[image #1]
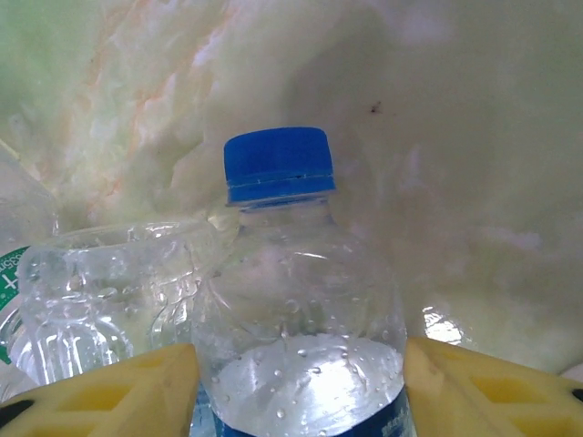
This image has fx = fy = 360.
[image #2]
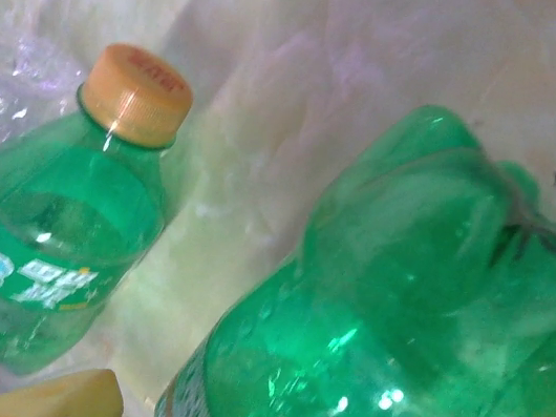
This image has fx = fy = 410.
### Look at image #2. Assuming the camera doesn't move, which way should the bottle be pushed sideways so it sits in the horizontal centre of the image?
Right.

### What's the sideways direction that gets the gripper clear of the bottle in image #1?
Right.

